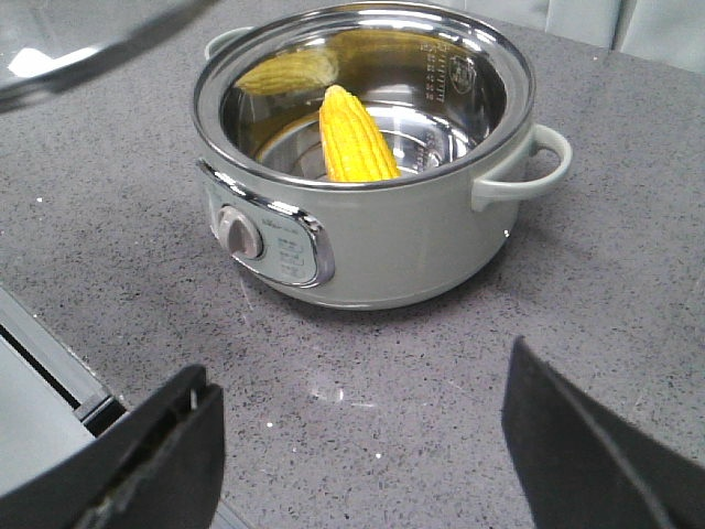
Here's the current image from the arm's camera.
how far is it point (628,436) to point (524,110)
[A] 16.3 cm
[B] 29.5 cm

B

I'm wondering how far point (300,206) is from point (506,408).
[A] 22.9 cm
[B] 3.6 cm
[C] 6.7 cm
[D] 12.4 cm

A

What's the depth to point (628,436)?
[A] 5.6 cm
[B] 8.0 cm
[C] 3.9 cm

B

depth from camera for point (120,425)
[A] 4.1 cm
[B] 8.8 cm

B

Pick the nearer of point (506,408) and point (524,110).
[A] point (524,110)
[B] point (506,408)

B

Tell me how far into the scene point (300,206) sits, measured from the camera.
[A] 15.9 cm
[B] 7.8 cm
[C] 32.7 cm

C

